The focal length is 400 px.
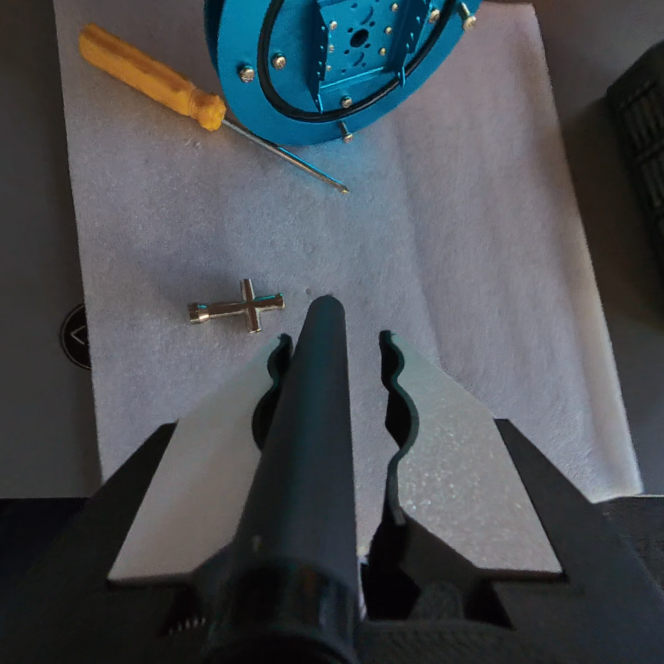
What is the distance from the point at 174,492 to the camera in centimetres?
7.5

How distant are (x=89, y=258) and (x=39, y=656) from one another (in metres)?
0.188

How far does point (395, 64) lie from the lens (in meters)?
0.201

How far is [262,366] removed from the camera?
0.376 feet

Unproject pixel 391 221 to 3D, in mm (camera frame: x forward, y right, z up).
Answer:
(233, 34, 60)

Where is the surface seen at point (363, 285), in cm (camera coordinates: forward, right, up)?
(22.2, 1.8, 2.3)

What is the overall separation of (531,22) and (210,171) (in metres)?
0.232

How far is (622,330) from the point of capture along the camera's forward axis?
0.804ft

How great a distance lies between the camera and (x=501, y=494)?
0.072 metres

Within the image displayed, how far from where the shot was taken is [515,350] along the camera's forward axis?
0.745 feet

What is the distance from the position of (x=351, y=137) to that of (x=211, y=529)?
8.62 inches

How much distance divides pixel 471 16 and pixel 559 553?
21.4 cm

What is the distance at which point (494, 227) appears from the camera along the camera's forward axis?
243mm

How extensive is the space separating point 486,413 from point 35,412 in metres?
0.197

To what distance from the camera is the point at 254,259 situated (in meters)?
0.215

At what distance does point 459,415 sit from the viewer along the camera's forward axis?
93 millimetres

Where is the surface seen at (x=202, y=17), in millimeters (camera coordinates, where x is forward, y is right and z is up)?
(242, -70, 169)
